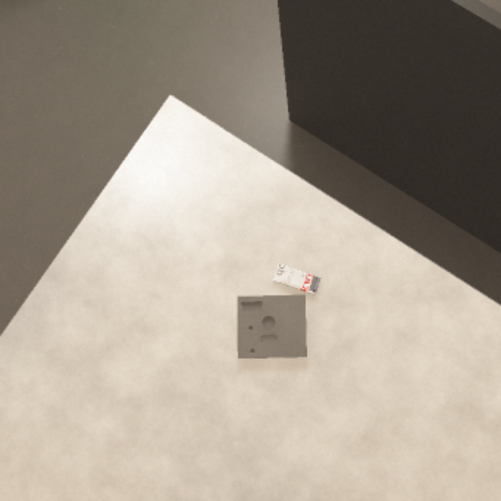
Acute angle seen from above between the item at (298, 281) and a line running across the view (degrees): 19 deg
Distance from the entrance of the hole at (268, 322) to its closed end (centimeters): 0.8 cm
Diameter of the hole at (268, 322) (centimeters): 1.8 cm
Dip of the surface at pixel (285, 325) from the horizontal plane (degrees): 0 deg
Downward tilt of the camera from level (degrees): 82 deg
